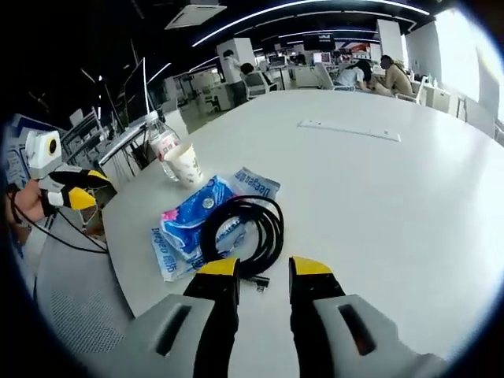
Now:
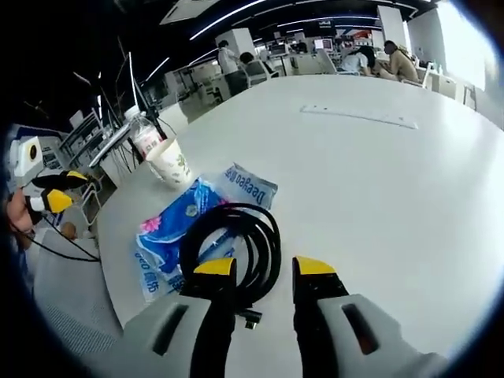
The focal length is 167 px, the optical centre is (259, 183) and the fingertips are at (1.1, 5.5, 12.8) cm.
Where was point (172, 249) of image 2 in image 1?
[192, 233]
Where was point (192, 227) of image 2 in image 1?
[210, 215]
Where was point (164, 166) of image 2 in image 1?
[181, 167]
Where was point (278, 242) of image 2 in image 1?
[282, 228]
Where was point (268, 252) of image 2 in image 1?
[274, 235]
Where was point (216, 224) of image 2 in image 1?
[231, 212]
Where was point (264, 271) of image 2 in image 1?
[270, 246]
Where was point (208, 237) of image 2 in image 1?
[224, 223]
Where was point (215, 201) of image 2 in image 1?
[228, 196]
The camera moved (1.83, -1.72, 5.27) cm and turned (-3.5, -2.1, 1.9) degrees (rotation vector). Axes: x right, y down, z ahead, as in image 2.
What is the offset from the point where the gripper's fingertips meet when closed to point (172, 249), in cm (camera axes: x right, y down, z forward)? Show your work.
Same point in image 1: (192, 233)
Lens distortion: too large to triangulate
Depth ≈ 16.3 cm
Right of the camera ≈ -10.0 cm
Down from the camera ≈ 7.6 cm
Offset = (right, down, depth) - fingertips = (-10.0, 7.6, 16.3) - (1.1, 5.5, 12.8) = (-11.1, 2.1, 3.5) cm
Between the fingers? no
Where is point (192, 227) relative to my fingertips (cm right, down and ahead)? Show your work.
Same point in image 1: (210, 215)
Lens distortion: too large to triangulate
Depth ≈ 17.5 cm
Right of the camera ≈ -7.6 cm
Down from the camera ≈ 5.0 cm
Offset = (right, down, depth) - fingertips = (-7.6, 5.0, 17.5) - (1.1, 5.5, 12.8) = (-8.7, -0.5, 4.7) cm
Between the fingers? no
